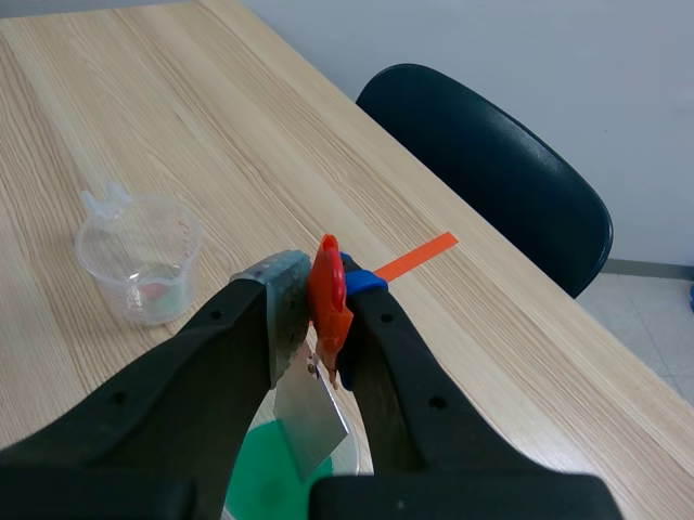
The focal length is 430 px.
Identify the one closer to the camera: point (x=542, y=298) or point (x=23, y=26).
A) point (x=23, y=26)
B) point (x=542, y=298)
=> B)
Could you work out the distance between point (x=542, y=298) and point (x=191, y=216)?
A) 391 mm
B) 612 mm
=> A)
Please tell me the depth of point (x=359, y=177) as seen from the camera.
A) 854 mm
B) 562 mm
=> B)
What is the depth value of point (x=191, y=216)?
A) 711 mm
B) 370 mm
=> B)
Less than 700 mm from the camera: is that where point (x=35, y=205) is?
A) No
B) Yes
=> B)
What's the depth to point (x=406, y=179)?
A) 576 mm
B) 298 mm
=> A)
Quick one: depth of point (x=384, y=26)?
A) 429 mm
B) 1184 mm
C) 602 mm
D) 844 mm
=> D)
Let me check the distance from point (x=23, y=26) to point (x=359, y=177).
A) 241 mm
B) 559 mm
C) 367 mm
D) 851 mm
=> B)
